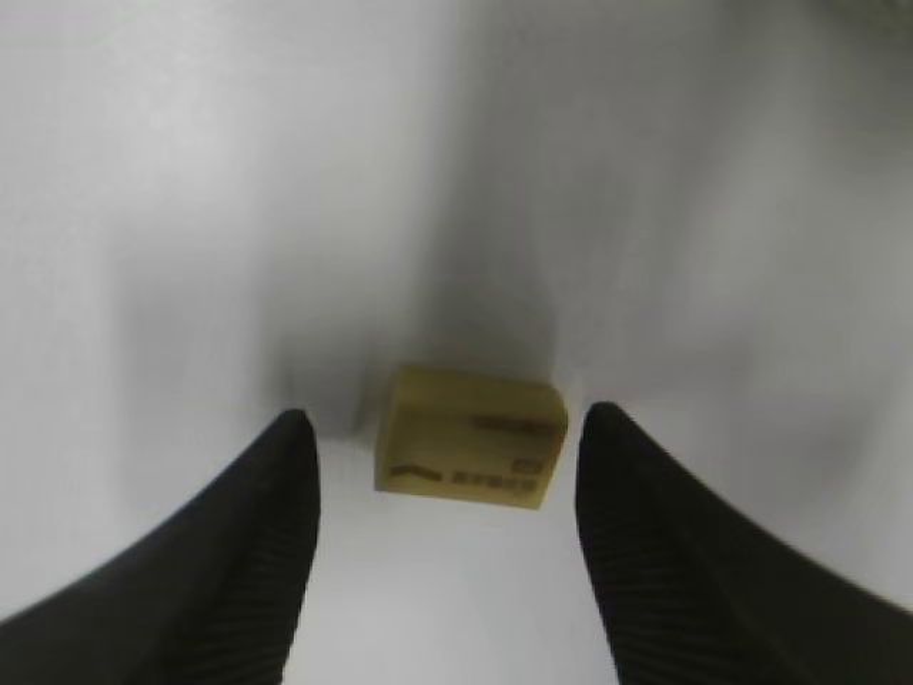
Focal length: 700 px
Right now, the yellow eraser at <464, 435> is 0.005 m from the gripper tips.
